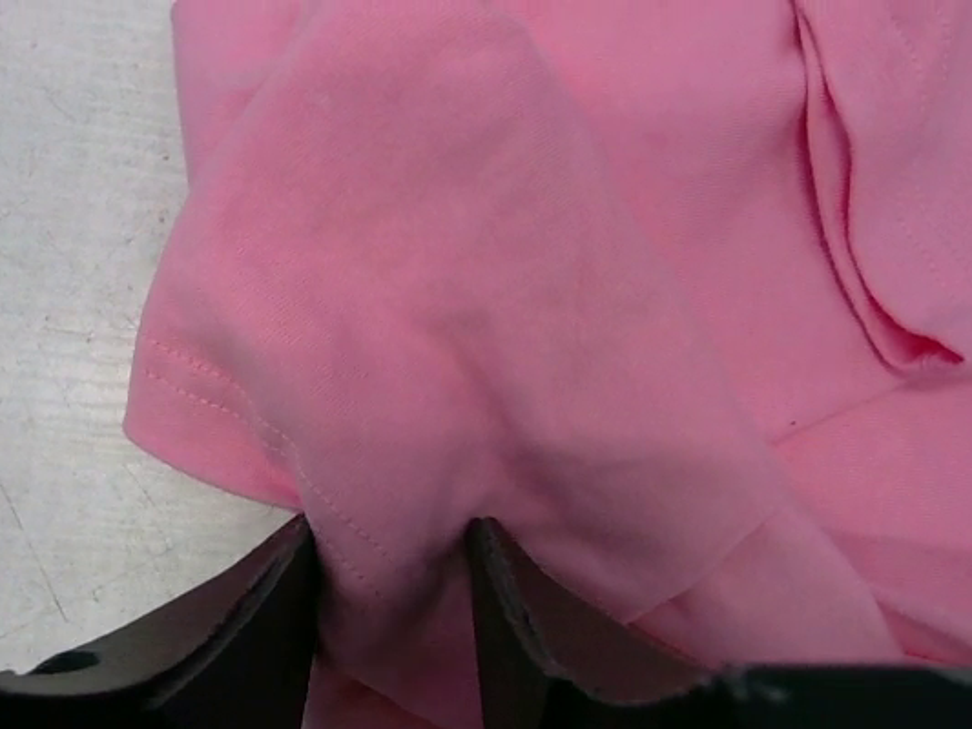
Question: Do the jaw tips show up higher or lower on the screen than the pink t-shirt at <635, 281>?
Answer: In the image, the jaw tips appear lower than the pink t-shirt at <635, 281>.

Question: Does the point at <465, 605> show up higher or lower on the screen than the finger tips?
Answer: In the shot, the point at <465, 605> appears lower than the finger tips.

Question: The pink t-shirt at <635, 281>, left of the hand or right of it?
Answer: Pretty sure it's right.

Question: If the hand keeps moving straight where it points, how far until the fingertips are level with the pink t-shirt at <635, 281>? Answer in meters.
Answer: 0.035 meters more.

